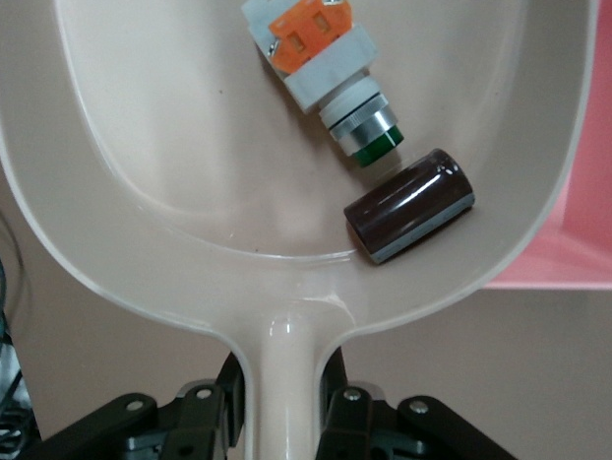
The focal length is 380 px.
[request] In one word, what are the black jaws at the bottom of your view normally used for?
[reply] Gripping
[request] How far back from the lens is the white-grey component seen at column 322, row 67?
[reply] 16.7 cm
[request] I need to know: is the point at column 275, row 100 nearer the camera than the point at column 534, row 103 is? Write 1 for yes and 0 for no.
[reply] 0
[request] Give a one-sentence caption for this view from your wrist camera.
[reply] A robot gripper is at the handle of a beige scoop-like container holding a push-button switch and a shiny brown cylinder.
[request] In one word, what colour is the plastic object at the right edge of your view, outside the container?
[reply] Pink
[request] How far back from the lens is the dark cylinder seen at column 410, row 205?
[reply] 16.9 cm
